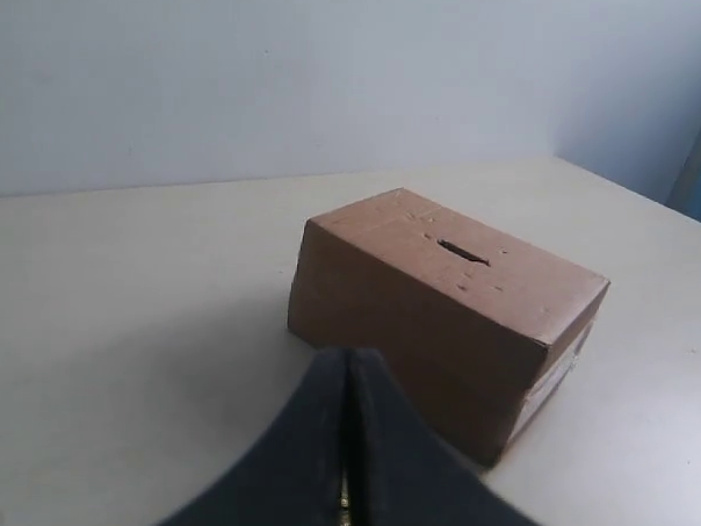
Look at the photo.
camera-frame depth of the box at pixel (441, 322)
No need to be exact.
Roughly 37 centimeters from the viewpoint.
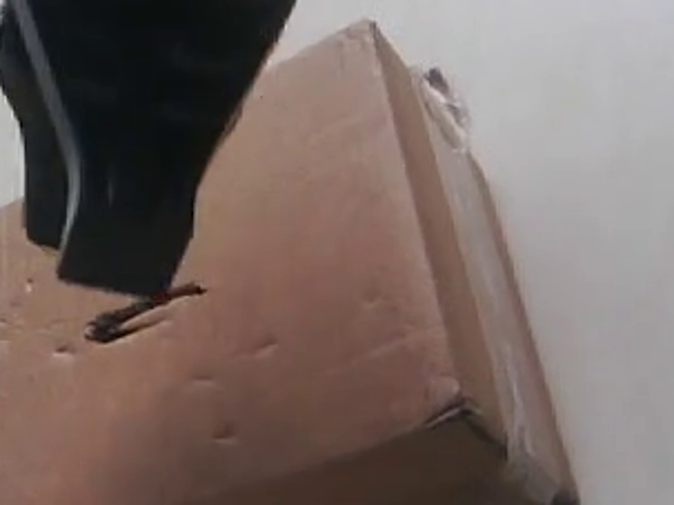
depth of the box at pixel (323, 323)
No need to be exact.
Roughly 30 centimeters from the viewpoint.
